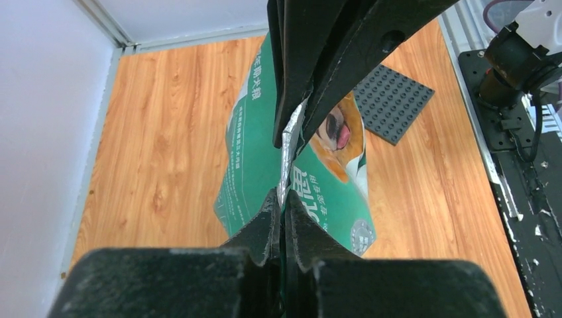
Prompt: Identify whichever of the spot at [66, 301] and the spot at [48, 225] lies farther from the camera. Return JSON.
Response: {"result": "spot at [48, 225]"}

Prompt: Identify whichever of the spot at [327, 159] and the spot at [193, 126] lies farther from the camera. Return JSON.
Response: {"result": "spot at [193, 126]"}

Prompt: Identify whichever of the spot at [423, 220] and the spot at [72, 151] lies farther from the camera. Return JSON.
Response: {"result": "spot at [72, 151]"}

Prompt: The spot at [505, 87] from the spot at [48, 225], distance, in mm? Return JSON.
Response: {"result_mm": 786}

Prompt: Are the camera and the spot at [505, 87] separated by more than 180 millimetres? Return JSON.
Response: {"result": true}

Prompt: how far is the spot at [193, 126] from the spot at [66, 301] in real life
Use mm. Return JSON.
Response: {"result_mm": 562}

Prompt: Distance of the spot at [423, 220] relative to the spot at [72, 151], in mm? Return JSON.
Response: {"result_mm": 648}

